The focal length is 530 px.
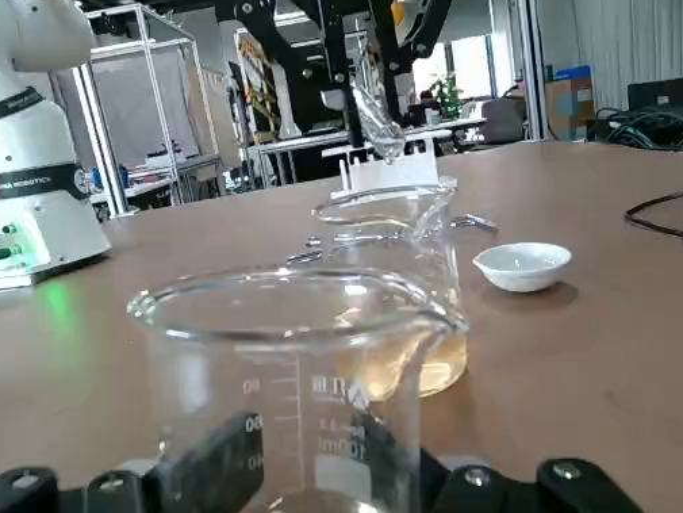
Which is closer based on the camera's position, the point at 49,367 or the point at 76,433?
the point at 76,433

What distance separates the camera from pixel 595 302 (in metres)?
0.347

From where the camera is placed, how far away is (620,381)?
0.842ft

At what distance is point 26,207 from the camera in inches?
28.28

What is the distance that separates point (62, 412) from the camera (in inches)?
12.86

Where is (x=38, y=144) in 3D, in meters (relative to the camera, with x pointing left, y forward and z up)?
(0.422, 0.718, 0.157)

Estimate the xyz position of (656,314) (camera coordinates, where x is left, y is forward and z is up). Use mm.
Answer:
(-190, 315, -35)

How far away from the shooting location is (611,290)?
1.188ft

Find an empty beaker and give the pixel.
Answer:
(292, 408)

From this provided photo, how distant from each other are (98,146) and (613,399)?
1396mm

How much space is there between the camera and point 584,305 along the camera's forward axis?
13.68 inches

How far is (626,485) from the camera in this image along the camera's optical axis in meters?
0.192

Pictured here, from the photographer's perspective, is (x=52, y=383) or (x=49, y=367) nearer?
(x=52, y=383)

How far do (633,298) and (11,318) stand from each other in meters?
0.589

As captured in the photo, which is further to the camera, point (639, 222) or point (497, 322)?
point (639, 222)

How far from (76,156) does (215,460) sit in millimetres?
777

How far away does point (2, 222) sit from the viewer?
722mm

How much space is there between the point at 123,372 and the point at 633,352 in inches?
12.66
